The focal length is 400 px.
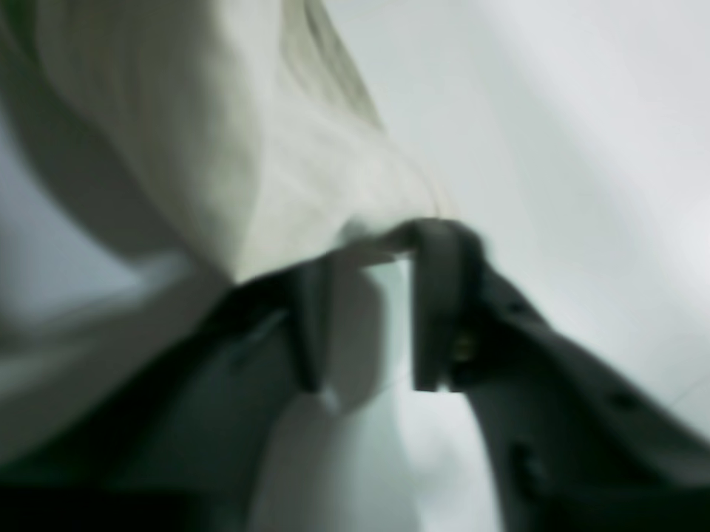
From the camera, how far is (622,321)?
0.500 feet

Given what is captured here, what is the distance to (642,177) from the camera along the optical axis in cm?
18.7

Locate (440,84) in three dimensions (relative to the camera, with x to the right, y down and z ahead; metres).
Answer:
(0.035, -0.074, 0.162)

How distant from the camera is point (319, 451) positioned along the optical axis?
0.11 metres

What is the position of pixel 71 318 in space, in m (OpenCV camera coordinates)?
(-0.065, 0.012, 0.096)

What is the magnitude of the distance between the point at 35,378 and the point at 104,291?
2.3 centimetres

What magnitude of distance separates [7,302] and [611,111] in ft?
0.81

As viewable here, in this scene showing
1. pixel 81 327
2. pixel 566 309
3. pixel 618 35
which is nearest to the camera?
pixel 81 327

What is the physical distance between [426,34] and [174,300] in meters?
0.15

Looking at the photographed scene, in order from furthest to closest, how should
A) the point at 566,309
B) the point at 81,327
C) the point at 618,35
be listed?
the point at 618,35, the point at 566,309, the point at 81,327

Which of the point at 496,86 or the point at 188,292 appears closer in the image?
the point at 188,292

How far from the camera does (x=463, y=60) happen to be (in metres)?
0.17

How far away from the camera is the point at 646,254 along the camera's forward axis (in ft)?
0.56

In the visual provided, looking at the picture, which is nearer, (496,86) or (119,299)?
(119,299)

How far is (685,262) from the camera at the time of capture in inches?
7.00

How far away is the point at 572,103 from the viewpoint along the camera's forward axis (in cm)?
18.7

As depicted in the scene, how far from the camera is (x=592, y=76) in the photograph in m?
0.20

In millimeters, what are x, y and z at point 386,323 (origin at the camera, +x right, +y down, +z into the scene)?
(10, 18, 123)

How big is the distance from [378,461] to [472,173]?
0.11 m

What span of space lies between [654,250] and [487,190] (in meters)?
0.09

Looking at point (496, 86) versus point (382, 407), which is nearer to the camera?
point (382, 407)

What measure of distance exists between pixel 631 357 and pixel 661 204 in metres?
0.09

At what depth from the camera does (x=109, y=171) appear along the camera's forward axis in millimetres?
110
